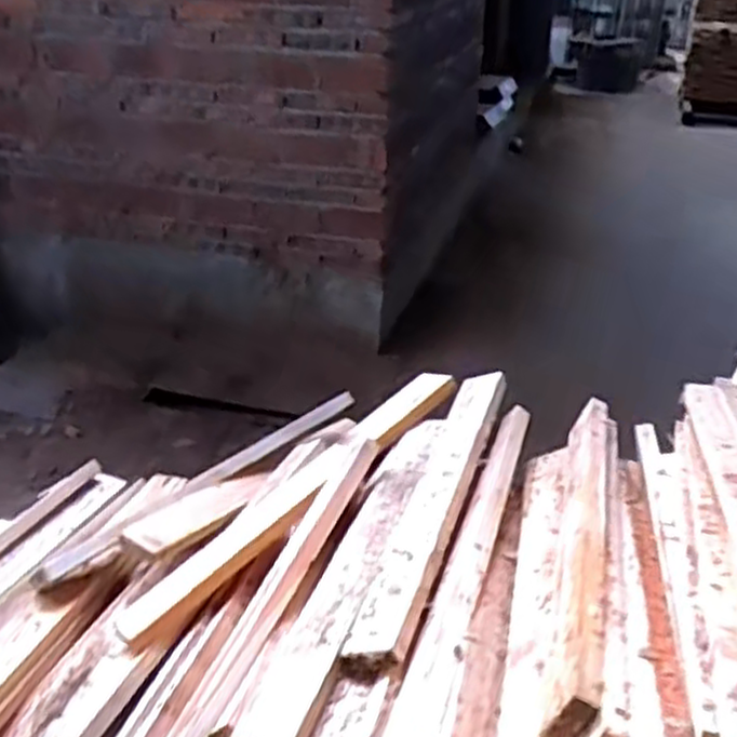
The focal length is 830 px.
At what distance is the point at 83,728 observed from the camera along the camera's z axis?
0.803 m

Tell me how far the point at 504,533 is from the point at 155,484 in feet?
1.996

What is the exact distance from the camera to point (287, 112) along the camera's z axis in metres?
2.755

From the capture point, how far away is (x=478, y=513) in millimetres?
831

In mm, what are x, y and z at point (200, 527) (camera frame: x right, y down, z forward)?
(-209, 199, 1030)

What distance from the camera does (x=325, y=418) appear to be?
4.018ft

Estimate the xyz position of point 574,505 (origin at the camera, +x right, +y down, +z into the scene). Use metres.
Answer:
(0.199, 0.132, 0.799)

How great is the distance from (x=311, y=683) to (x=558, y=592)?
0.220m

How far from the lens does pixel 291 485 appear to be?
1.054m

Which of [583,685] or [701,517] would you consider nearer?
[583,685]

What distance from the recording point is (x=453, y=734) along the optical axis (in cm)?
58.8

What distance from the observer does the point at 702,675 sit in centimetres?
53.0

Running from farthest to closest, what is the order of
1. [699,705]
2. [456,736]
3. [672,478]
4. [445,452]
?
1. [445,452]
2. [672,478]
3. [456,736]
4. [699,705]

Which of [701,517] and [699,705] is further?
[701,517]

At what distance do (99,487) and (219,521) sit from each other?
34.5 centimetres

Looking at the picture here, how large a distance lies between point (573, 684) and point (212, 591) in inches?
18.50

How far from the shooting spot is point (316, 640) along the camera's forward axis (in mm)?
716

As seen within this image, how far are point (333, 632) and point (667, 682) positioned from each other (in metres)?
0.282

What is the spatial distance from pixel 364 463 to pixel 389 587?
7.18 inches

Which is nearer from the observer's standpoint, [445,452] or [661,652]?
[661,652]

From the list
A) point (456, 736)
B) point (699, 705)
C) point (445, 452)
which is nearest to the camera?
point (699, 705)

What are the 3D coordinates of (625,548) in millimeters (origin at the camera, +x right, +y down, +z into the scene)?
(227, 159, 731)

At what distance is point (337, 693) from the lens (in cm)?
67.6
